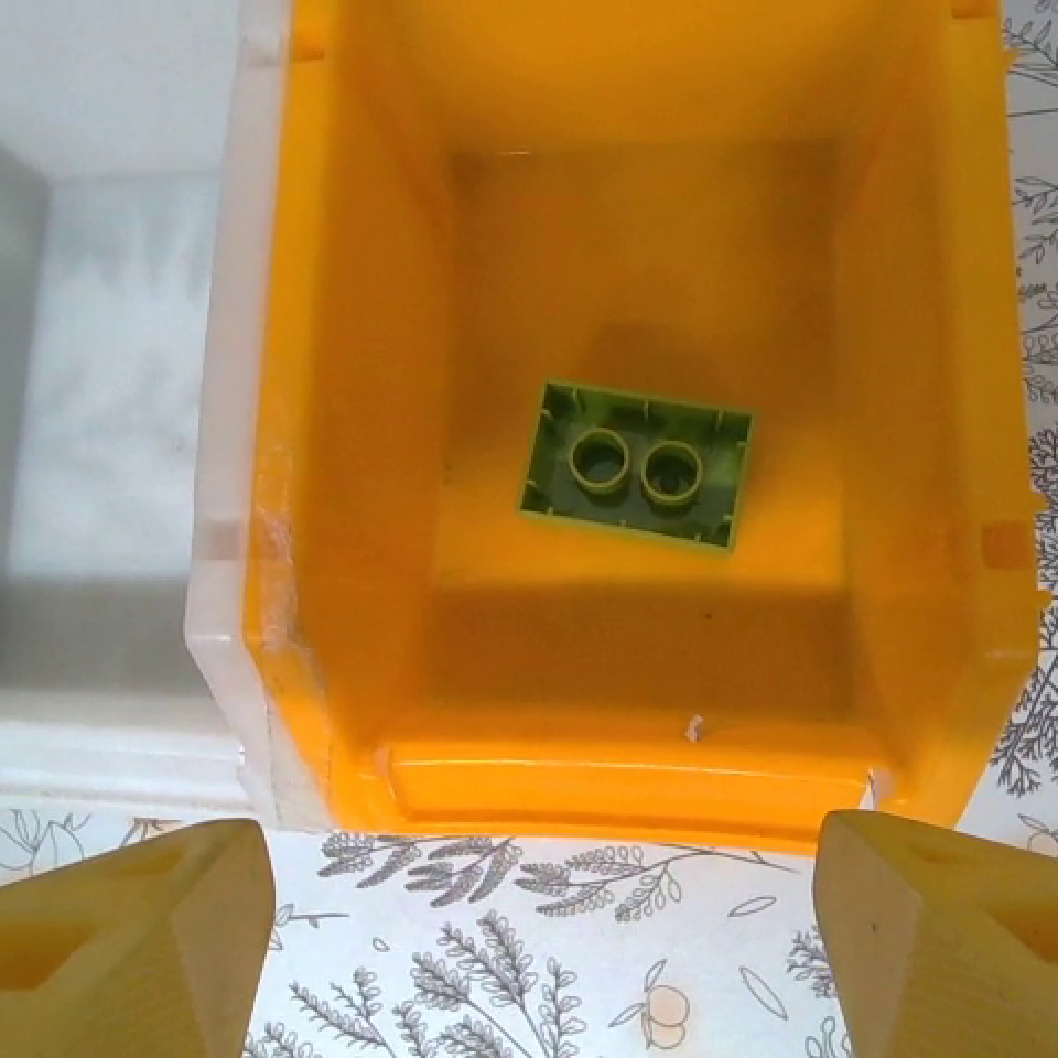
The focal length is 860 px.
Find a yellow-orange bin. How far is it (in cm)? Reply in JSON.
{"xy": [353, 441], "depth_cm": 16.4}
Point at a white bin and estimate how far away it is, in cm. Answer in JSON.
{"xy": [1, 441], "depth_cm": 23.7}
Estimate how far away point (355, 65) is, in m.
0.16
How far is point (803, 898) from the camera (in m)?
0.19
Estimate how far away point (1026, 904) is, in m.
0.07
